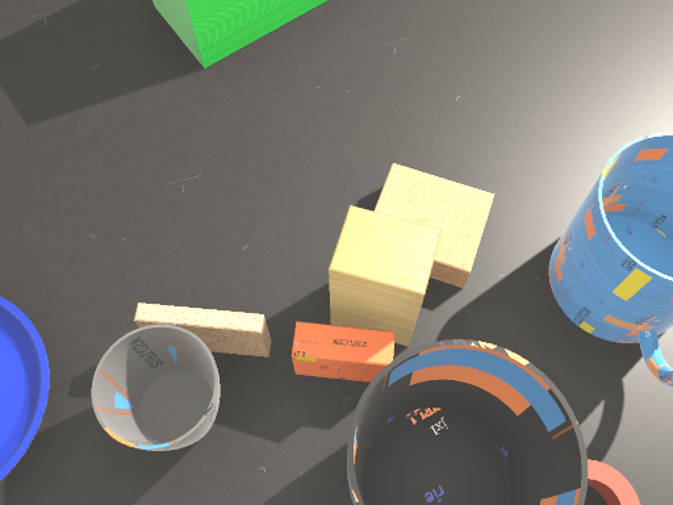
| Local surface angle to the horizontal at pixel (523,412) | 88 degrees |
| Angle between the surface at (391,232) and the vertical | 90 degrees |
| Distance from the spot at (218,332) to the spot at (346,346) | 7.0 centimeters |
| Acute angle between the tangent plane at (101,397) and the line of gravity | 6 degrees |
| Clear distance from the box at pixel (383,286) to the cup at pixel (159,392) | 7.0 centimeters |
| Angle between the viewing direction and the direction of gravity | 24 degrees |
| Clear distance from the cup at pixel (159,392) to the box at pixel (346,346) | 4.0 centimeters |
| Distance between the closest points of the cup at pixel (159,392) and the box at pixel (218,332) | 0.5 centimeters |
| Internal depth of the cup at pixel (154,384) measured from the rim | 5.3 centimeters |
